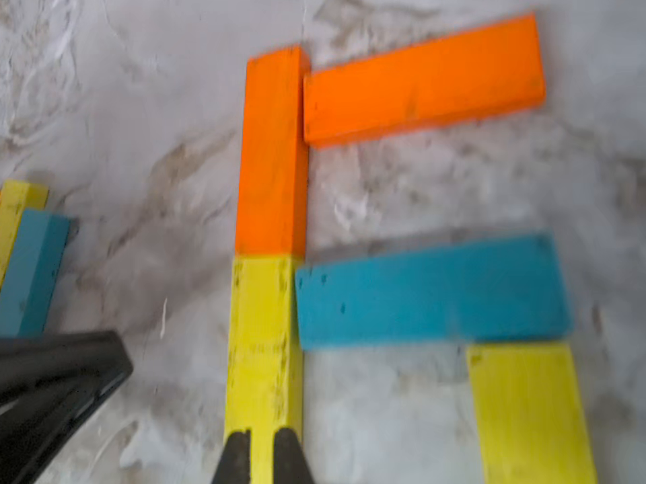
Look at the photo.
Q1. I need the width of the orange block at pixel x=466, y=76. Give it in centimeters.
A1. About 3.1 cm, judging by the image.

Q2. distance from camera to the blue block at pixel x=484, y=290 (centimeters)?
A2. Close to 14.7 cm.

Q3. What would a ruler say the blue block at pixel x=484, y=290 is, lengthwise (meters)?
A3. It's 0.088 m long.

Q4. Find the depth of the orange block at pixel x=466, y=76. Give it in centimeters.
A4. Around 16.5 cm.

